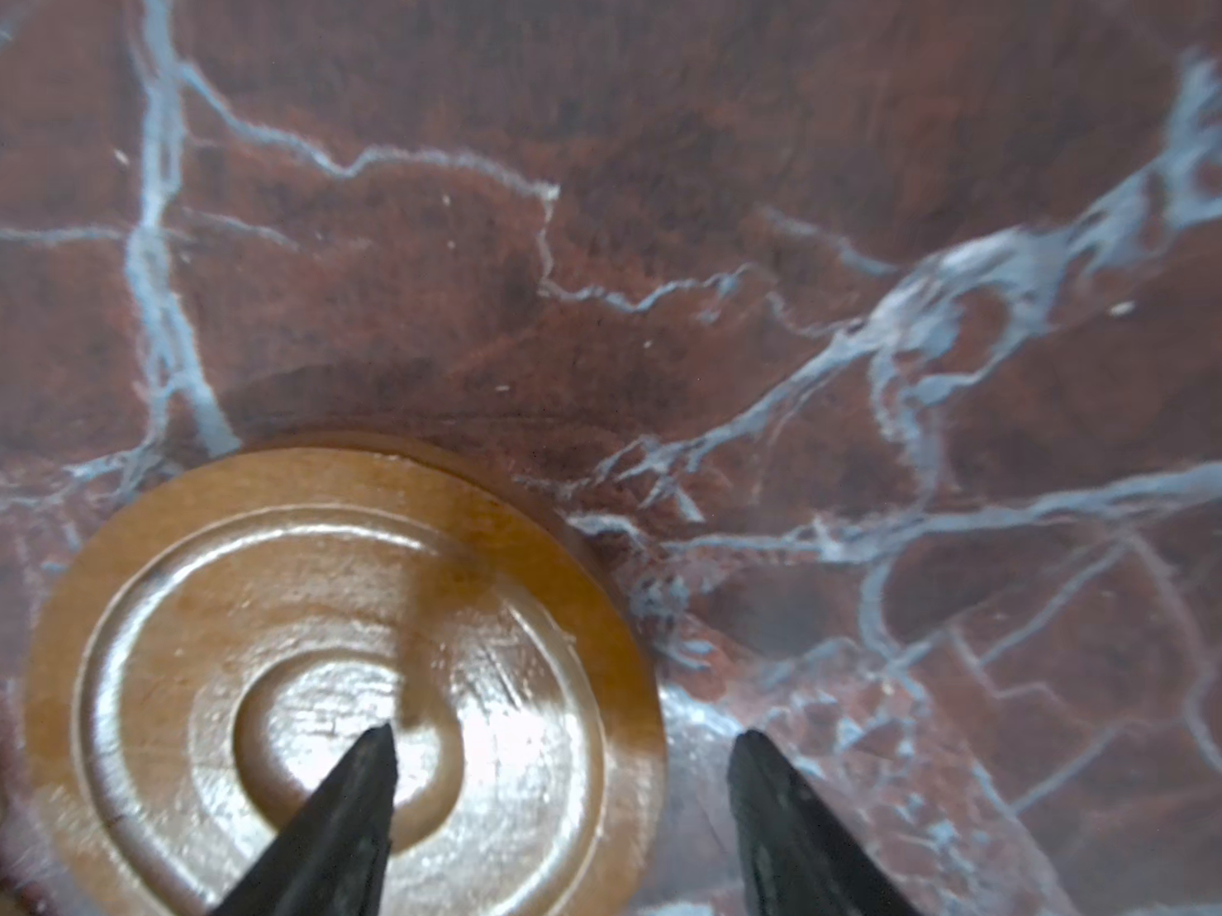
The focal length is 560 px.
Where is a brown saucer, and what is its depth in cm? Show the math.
Position in the image: (314, 595)
Opposite edges: (26, 687), (654, 687)
Size in pixels = 654 - 26 = 628 px
Physical size ≈ 10.6 cm
Depth = focal length · physical size / size in pixels = 560 · 10.6 / 628 = 9.5 cm
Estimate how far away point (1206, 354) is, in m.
0.092
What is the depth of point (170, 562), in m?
0.090
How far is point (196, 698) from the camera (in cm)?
9.7
